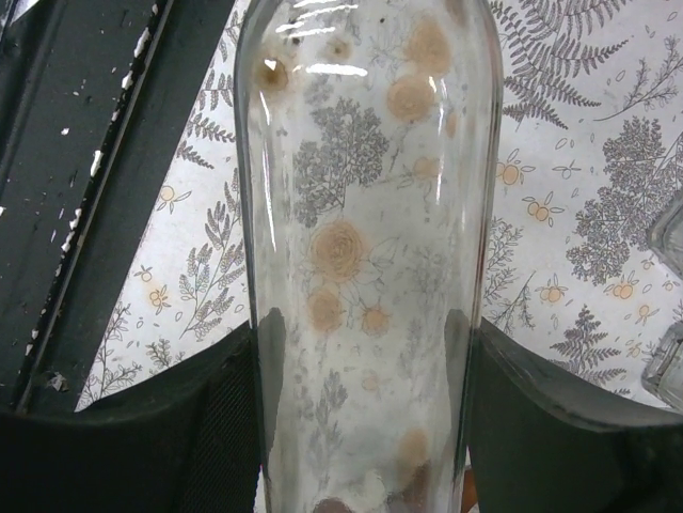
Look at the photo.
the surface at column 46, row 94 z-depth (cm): 25.9
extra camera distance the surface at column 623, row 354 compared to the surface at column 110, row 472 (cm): 28.8
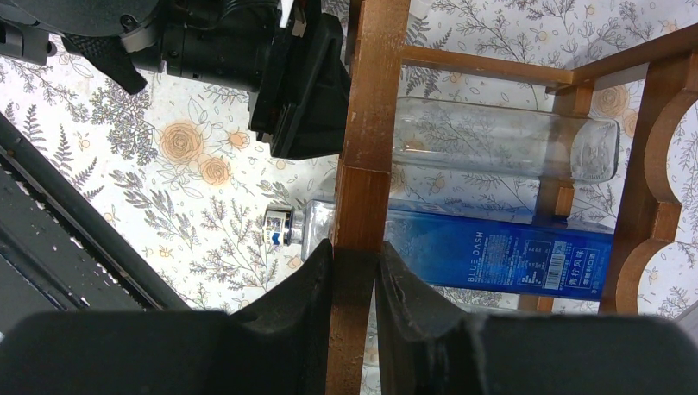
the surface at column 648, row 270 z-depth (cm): 39.9
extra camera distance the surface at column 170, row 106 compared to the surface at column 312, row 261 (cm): 24.4
